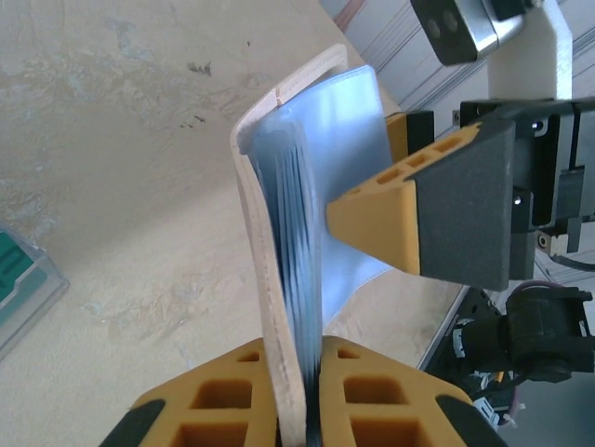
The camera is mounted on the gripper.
farther of the pale-blue sleeves at 293,252 and the surface at 502,209 ... The surface at 502,209.
farther of the surface at 509,417 and the surface at 228,403 ... The surface at 509,417.
farther of the surface at 401,245 and the surface at 296,191 ... The surface at 401,245.
sensor-to-surface at 160,252 distance ... 321 mm.
measured distance the pale-blue sleeves at 293,252 to the surface at 296,191 ... 13 mm.
the surface at 259,335 observed depth ... 337 mm.
Euclidean the surface at 401,245–the surface at 228,403 ... 80 mm.
the surface at 160,252 to the surface at 509,417 straight line ... 471 mm.
